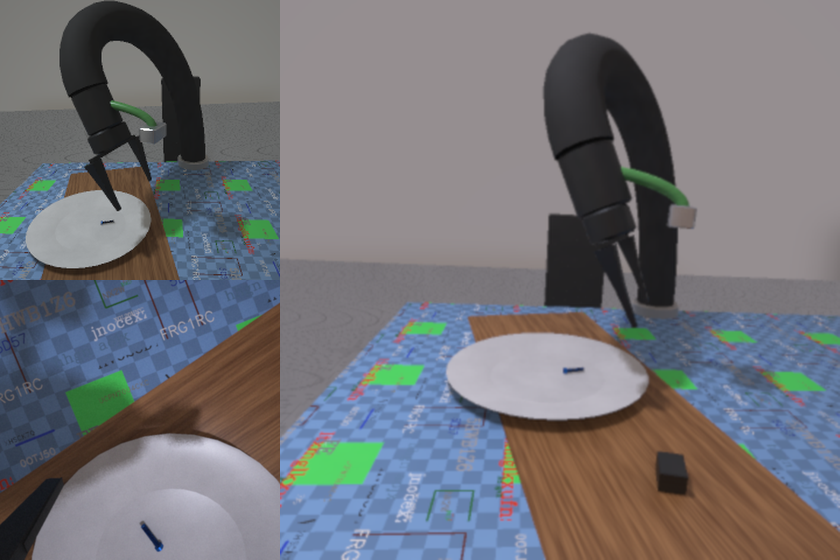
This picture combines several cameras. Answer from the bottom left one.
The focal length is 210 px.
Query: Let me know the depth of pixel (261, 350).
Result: About 18.8 cm.
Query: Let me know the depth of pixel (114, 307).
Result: About 19.2 cm.
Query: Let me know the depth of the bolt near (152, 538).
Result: About 18.5 cm.
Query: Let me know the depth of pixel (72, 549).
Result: About 18.8 cm.
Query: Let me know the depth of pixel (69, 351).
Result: About 19.5 cm.
